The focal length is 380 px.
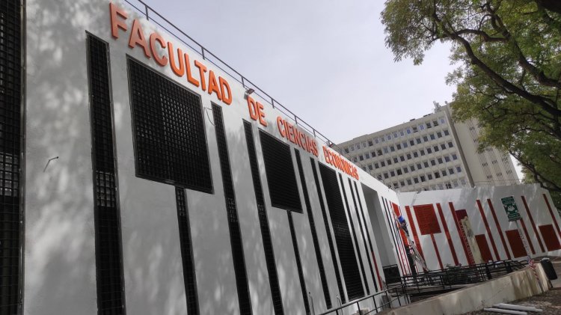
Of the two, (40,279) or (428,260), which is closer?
(40,279)

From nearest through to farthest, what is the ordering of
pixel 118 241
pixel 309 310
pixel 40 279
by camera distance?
pixel 40 279 < pixel 118 241 < pixel 309 310

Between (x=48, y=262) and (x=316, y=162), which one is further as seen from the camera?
(x=316, y=162)

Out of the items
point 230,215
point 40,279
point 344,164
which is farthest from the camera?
point 344,164

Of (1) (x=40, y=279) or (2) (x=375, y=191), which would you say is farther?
(2) (x=375, y=191)

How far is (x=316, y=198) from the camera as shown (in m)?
18.0

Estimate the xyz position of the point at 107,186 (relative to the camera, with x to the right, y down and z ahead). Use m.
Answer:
(-3.64, 0.61, 7.95)

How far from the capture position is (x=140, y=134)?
9258 mm

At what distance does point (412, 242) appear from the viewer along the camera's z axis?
3041 cm

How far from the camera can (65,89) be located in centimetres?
771

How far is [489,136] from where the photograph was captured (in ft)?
78.7

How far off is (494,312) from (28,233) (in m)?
11.9

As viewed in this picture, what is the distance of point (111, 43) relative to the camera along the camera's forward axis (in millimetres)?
9258

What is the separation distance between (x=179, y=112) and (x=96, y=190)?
12.7ft

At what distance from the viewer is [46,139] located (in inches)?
277

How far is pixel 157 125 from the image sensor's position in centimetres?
995

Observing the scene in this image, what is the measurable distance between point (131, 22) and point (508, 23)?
13.0 meters

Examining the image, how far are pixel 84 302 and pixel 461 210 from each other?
1446 inches

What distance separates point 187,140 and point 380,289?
1609 centimetres

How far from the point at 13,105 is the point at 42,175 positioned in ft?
4.42

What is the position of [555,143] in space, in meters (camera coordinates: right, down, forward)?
(22.12, -1.14, 30.48)

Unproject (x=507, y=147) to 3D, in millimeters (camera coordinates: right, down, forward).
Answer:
(15451, -713, 25781)

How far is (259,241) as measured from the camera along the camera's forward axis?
1231cm
